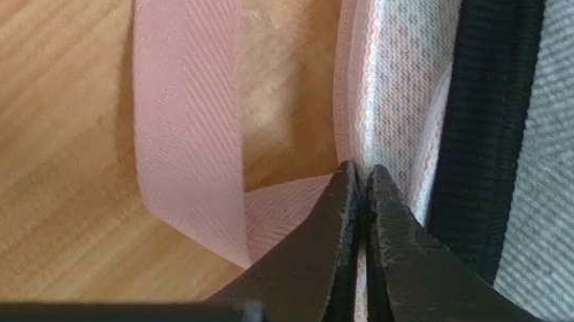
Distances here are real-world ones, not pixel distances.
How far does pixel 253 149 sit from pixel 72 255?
42 millimetres

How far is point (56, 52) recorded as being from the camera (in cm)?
13.4

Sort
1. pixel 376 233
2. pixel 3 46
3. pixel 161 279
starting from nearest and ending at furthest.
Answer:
pixel 376 233 < pixel 3 46 < pixel 161 279

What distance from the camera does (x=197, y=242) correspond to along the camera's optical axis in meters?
0.154

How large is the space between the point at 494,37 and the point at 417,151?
30 millimetres

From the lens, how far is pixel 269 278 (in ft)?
0.292

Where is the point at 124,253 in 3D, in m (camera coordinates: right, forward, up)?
(-0.032, 0.148, -0.018)

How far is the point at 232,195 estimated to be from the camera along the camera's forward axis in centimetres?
14.9

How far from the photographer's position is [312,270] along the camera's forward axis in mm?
92

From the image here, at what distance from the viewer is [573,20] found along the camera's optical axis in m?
0.148

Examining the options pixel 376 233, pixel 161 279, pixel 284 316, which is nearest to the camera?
pixel 284 316

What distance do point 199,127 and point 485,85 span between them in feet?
0.200

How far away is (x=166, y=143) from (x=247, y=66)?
2.4 cm

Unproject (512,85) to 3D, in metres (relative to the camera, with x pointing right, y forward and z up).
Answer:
(0.048, 0.144, 0.016)

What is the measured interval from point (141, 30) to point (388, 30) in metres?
0.051

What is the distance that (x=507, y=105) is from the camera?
5.69 inches

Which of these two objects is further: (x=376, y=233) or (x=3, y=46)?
(x=3, y=46)

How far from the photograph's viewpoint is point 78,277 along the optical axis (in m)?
0.146

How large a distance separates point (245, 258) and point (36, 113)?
0.051 meters

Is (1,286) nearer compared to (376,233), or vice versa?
(376,233)

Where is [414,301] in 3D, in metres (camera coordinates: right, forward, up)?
(0.015, 0.080, -0.016)

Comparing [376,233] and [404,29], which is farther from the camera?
[404,29]

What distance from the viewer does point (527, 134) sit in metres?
0.148
